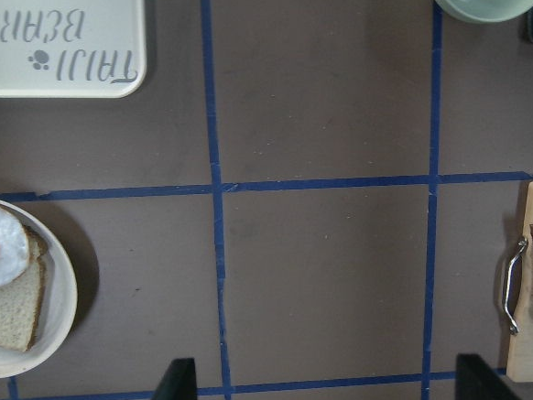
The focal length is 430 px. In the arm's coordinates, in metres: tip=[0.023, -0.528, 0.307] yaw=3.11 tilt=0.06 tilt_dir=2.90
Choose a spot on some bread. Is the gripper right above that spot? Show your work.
Bread: at (19, 298)
Spot straight below the gripper: (285, 228)
Error right in the image: about -0.285 m
Error up in the image: about -0.065 m
Image right, in the arm's axes = (cos(yaw), sin(yaw)) = (cos(3.11), sin(3.11)) = (-1.000, 0.032)
Image up, in the arm's axes = (-sin(yaw), cos(yaw)) = (-0.032, -1.000)
Move = error right * image right + error up * image up = -0.285 * (-1.000, 0.032) + (-0.065) * (-0.032, -1.000) = (0.287, 0.056) m
Target = tip + move = (0.023, -0.528) + (0.287, 0.056) = (0.310, -0.472) m
Length of the move = sqrt(0.287^2 + 0.056^2) = 0.292 m
Lined up (within 0.02 m)? 0.292 >= 0.02, so no
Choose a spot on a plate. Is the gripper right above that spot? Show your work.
Plate: at (60, 297)
Spot straight below the gripper: (285, 228)
Error right in the image: about -0.248 m
Error up in the image: about -0.070 m
Image right, in the arm's axes = (cos(yaw), sin(yaw)) = (cos(3.11), sin(3.11)) = (-1.000, 0.032)
Image up, in the arm's axes = (-sin(yaw), cos(yaw)) = (-0.032, -1.000)
Move = error right * image right + error up * image up = -0.248 * (-1.000, 0.032) + (-0.070) * (-0.032, -1.000) = (0.250, 0.062) m
Target = tip + move = (0.023, -0.528) + (0.250, 0.062) = (0.273, -0.466) m
Length of the move = sqrt(0.250^2 + 0.062^2) = 0.258 m
Lined up (within 0.02 m)? 0.258 >= 0.02, so no
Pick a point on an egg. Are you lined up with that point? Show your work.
Egg: at (11, 236)
Spot straight below the gripper: (285, 228)
Error right in the image: about -0.280 m
Error up in the image: about 0.004 m
Image right, in the arm's axes = (cos(yaw), sin(yaw)) = (cos(3.11), sin(3.11)) = (-1.000, 0.032)
Image up, in the arm's axes = (-sin(yaw), cos(yaw)) = (-0.032, -1.000)
Move = error right * image right + error up * image up = -0.280 * (-1.000, 0.032) + 0.004 * (-0.032, -1.000) = (0.280, -0.013) m
Target = tip + move = (0.023, -0.528) + (0.280, -0.013) = (0.303, -0.541) m
Length of the move = sqrt(0.280^2 + (-0.013)^2) = 0.280 m
Lined up (within 0.02 m)? 0.280 >= 0.02, so no
